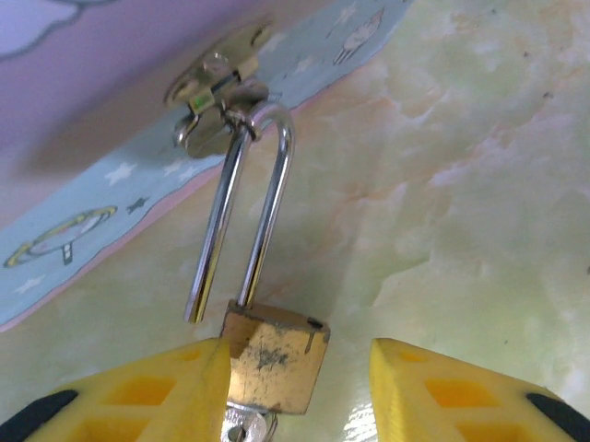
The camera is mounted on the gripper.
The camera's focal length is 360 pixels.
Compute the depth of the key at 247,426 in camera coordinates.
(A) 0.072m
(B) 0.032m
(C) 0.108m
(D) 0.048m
(C) 0.108m
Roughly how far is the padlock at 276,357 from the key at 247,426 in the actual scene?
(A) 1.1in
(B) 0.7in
(A) 1.1in
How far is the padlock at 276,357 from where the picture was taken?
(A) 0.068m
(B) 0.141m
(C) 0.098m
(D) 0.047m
(C) 0.098m
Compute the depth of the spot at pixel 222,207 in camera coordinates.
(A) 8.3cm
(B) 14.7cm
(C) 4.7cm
(A) 8.3cm
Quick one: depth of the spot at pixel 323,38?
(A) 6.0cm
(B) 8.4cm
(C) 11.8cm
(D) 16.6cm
(B) 8.4cm
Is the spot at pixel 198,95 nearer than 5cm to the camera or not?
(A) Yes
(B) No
(B) No
